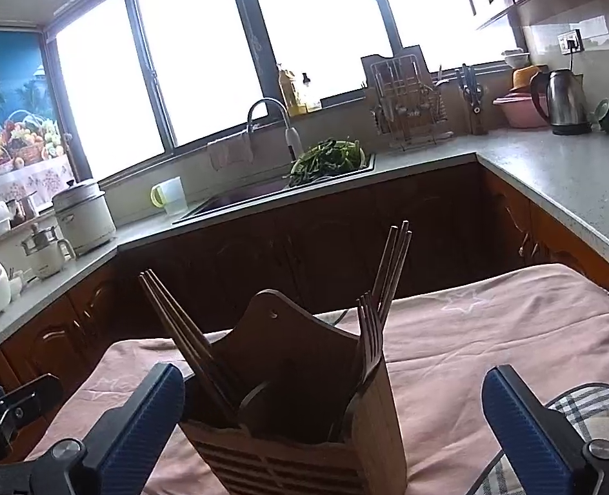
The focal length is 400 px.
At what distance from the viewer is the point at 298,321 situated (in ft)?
0.873

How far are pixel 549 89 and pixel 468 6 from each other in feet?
2.310

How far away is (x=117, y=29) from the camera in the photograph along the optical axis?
6.447 ft

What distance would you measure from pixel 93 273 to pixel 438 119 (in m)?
1.518

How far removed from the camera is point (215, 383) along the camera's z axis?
0.295 metres

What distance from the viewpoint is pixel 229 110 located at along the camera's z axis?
2056mm

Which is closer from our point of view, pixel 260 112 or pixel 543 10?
pixel 543 10

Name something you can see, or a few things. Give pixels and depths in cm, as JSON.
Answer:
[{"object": "wooden utensil holder", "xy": [302, 432], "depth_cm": 24.9}, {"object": "pink tablecloth", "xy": [484, 348], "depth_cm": 40.6}]

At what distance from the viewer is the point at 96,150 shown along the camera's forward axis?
7.439 ft

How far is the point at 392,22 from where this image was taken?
173.1 centimetres

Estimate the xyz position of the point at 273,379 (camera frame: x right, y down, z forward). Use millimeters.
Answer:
(-22, 89, 259)

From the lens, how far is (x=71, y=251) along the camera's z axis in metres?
1.518

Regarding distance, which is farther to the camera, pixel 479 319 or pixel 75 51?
pixel 75 51

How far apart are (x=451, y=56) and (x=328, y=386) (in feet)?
6.360

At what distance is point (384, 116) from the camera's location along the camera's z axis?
1.536 metres

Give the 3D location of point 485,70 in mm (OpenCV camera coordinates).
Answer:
(843, -847, 1612)

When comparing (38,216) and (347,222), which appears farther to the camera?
(38,216)

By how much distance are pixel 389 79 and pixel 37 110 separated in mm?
2045
